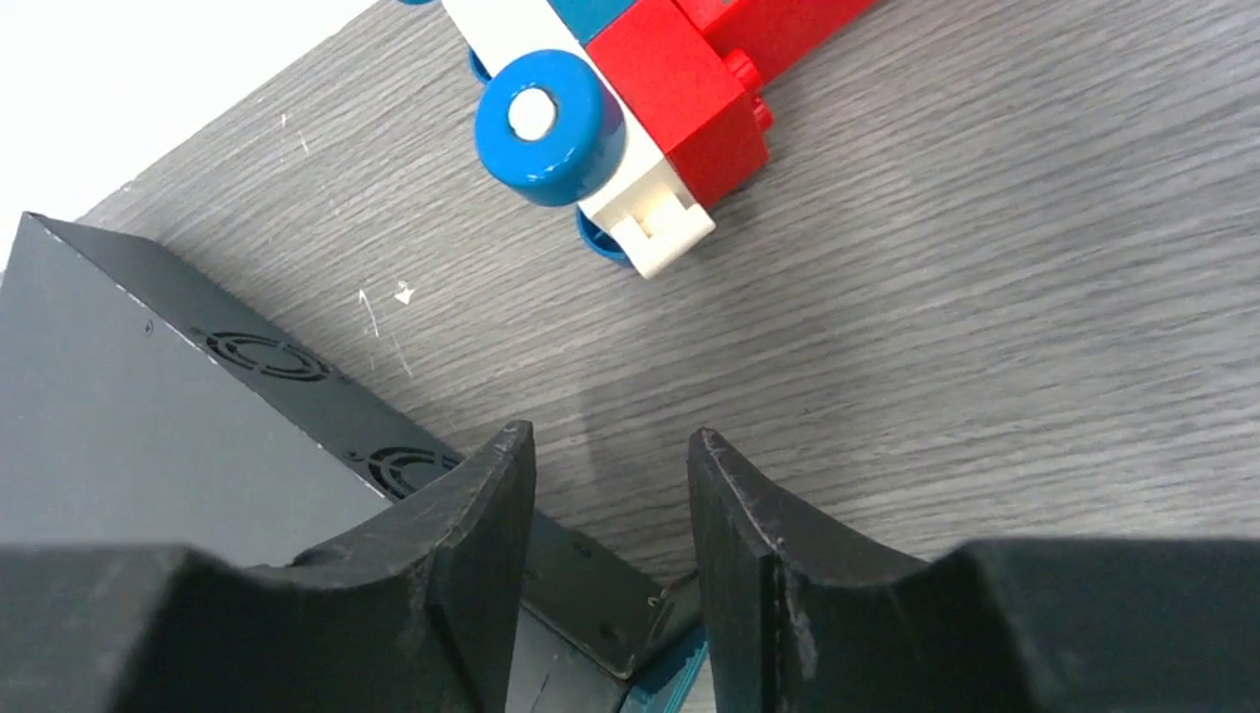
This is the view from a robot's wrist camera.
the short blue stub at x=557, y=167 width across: 2.8 centimetres.
